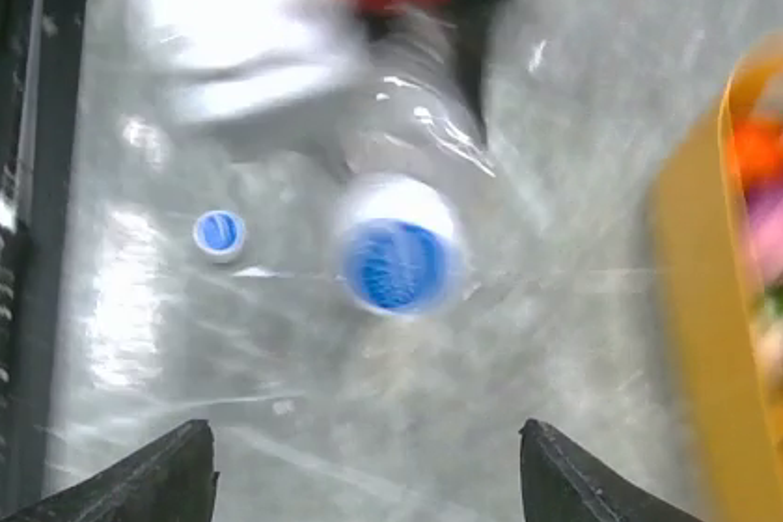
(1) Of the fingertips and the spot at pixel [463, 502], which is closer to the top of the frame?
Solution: The fingertips are closer to the top edge than the spot at pixel [463, 502].
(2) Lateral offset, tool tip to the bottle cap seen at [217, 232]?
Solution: Around 10.4 centimetres to the left.
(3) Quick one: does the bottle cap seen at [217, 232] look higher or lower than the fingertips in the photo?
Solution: In the photo, the bottle cap seen at [217, 232] appears higher than the fingertips.
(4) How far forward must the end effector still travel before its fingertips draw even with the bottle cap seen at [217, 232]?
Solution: 26.4 centimetres or so.
